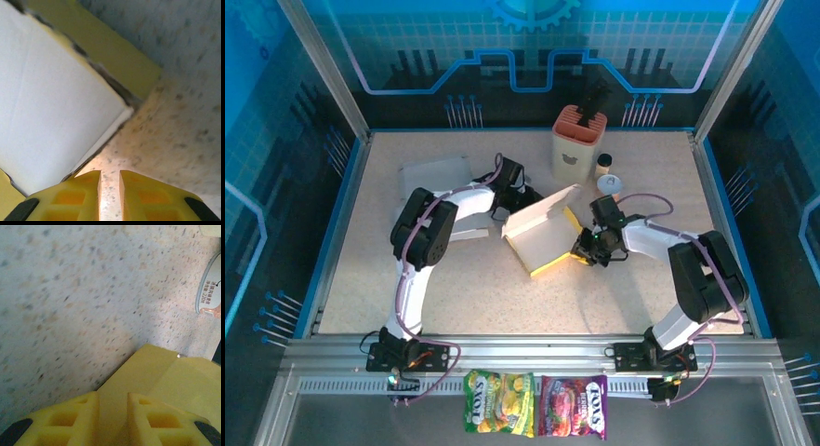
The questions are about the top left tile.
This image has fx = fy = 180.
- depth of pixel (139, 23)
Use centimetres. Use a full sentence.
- The range from the camera to pixel (139, 23) is 6.3 centimetres.
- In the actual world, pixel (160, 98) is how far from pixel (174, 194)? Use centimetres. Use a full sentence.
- A string stretched from pixel (160, 98) to pixel (174, 194) would measure 3.6 centimetres.
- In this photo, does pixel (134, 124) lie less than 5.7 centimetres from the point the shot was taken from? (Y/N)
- N.
